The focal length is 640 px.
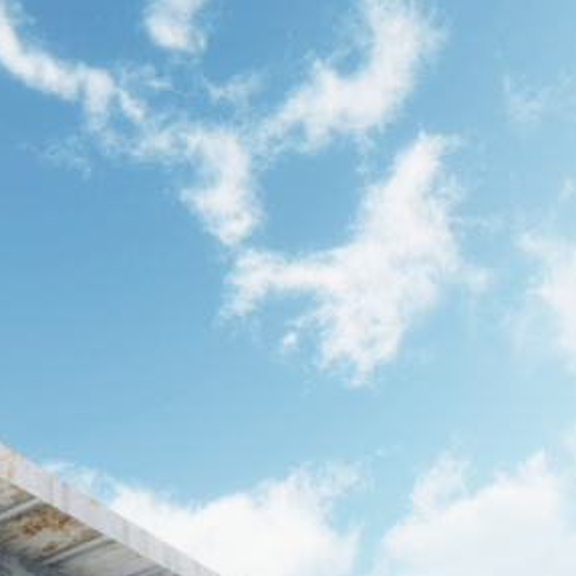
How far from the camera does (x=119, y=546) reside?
11.6 ft

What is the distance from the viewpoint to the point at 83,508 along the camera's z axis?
3374mm

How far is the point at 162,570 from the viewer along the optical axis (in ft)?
12.5

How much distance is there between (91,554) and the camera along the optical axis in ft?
11.6

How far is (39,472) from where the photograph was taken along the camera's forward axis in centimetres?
321

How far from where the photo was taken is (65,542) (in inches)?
134

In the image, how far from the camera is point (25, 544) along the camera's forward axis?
11.0 ft
